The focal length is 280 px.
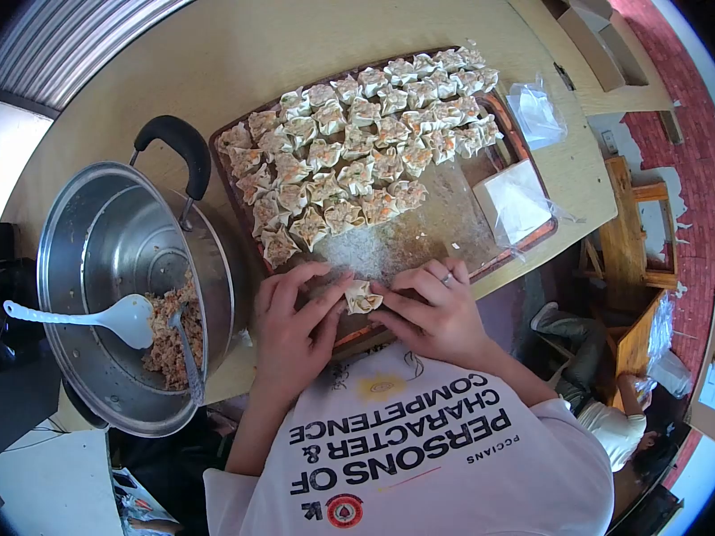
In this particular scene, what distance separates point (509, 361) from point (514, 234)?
6.05 inches

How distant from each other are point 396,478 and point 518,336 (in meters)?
1.668

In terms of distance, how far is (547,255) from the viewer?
0.327m

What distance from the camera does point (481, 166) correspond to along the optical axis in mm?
295

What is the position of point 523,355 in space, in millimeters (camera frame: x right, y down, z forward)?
(1090, 561, 1492)

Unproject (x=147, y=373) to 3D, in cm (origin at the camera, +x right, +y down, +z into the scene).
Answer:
(-27.4, 13.8, 26.1)

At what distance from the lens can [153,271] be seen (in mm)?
298

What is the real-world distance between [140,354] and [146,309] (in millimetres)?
72

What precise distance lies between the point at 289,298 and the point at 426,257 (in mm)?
154

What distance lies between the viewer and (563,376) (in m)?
0.980

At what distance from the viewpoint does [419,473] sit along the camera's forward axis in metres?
0.159

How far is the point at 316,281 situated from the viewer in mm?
293

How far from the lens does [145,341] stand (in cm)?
26.8

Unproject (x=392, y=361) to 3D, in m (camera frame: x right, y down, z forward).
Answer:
(0.039, 0.102, 0.287)

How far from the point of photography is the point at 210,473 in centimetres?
24.9

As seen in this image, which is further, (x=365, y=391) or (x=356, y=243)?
(x=356, y=243)

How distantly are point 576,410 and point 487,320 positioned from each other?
29.48 inches

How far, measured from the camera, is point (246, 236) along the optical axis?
292 mm

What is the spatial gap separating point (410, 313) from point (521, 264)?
192 mm
